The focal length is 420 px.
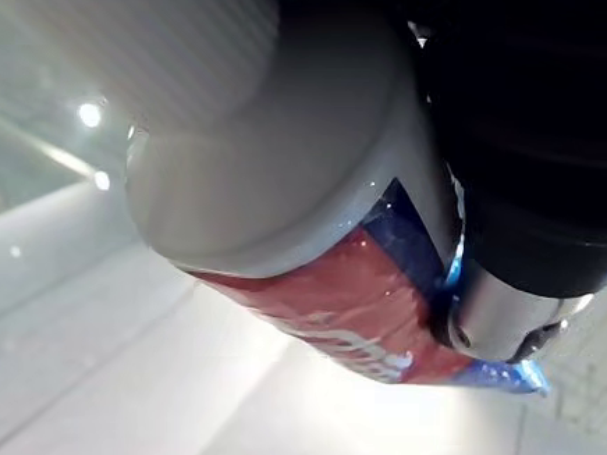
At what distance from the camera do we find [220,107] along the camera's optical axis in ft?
0.26

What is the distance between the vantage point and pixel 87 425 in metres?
1.20

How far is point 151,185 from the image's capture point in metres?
0.10

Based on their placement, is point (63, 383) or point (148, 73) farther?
point (63, 383)

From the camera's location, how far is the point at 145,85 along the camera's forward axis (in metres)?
0.07

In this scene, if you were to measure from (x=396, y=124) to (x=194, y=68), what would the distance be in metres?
0.04

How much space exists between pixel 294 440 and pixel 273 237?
1360 mm

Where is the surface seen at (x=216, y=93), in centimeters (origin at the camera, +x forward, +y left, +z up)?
(7.8, 1.5, 2.3)

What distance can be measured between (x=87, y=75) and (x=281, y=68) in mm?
33

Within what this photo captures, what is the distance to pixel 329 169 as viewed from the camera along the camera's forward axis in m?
0.08

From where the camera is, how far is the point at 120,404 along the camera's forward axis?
4.125 ft

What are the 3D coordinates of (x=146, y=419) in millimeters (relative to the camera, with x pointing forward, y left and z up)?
(1241, 457, -565)

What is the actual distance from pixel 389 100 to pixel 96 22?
5.0 cm

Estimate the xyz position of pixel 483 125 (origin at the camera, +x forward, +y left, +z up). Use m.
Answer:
(0.083, -0.036, 0.020)

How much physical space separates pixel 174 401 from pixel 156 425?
81mm

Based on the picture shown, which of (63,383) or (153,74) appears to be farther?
(63,383)

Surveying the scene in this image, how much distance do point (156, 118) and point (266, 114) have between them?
20 millimetres

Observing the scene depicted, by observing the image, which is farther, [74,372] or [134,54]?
[74,372]

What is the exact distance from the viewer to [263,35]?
0.08 metres

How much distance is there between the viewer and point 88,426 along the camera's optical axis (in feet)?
3.93

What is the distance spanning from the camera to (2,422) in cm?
116.4
